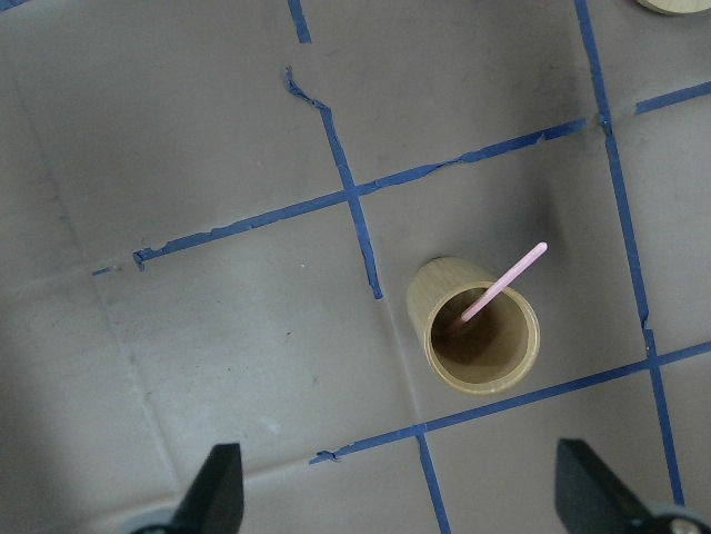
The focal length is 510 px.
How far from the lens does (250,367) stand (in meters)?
0.491

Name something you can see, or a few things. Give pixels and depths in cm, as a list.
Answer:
- wooden cup (477, 339): 45.0 cm

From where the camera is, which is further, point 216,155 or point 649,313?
point 649,313

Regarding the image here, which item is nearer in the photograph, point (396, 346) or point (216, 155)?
point (216, 155)

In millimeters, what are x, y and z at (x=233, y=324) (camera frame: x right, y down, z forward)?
(-121, 57, 483)

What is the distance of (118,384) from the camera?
492mm

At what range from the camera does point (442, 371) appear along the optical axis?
1.196 feet

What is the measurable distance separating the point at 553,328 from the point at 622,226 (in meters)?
0.114

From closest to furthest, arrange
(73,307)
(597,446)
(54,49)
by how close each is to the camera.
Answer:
(54,49) → (73,307) → (597,446)

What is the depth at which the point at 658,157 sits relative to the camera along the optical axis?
1.522 feet

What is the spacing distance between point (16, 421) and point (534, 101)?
0.574 meters

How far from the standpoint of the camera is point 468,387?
36.4 cm

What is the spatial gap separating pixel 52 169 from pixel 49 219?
0.045 metres

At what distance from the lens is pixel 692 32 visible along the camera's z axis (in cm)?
44.7

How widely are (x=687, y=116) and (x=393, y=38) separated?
0.892ft

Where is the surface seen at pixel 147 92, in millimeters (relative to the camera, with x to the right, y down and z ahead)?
(-188, -149, 447)

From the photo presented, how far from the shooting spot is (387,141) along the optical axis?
458 millimetres

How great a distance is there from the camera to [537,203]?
46.9cm
